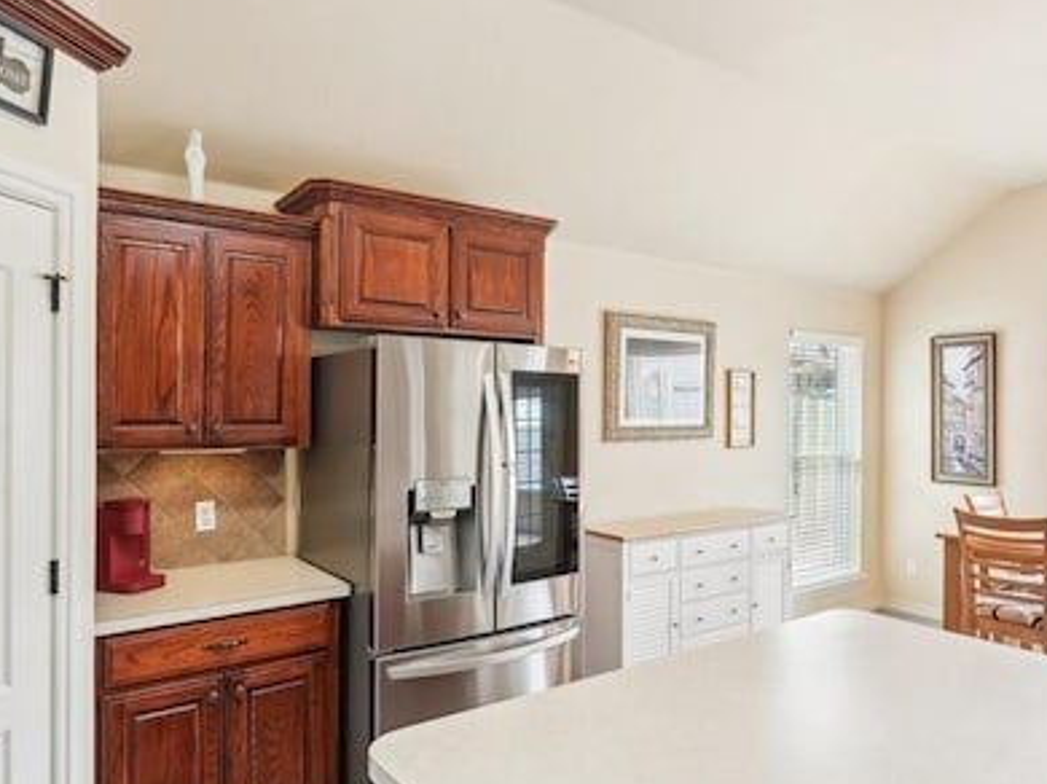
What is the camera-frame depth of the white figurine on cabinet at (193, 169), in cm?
284.0
